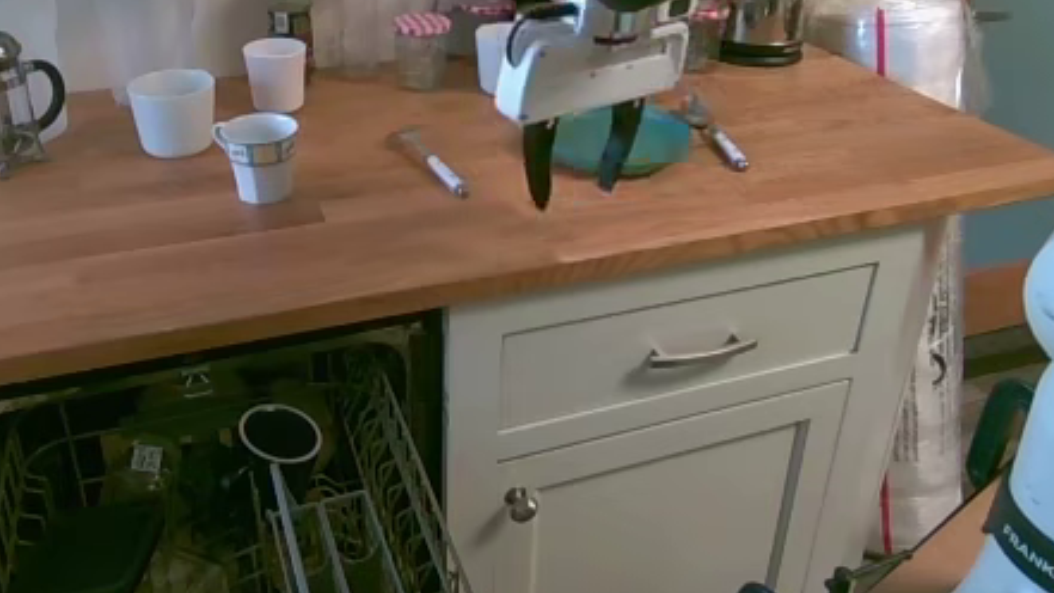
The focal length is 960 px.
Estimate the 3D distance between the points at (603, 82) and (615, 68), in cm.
1.7
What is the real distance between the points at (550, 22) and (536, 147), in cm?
11.4
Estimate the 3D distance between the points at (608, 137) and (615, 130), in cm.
1.3
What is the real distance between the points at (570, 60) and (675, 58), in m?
0.128
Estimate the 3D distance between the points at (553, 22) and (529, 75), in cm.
5.0
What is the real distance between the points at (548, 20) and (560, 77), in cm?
5.0
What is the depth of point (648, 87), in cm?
87.0
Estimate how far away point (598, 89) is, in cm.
83.3
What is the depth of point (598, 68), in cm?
82.3
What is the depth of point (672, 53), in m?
0.869
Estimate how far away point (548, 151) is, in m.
0.841
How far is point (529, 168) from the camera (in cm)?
86.3
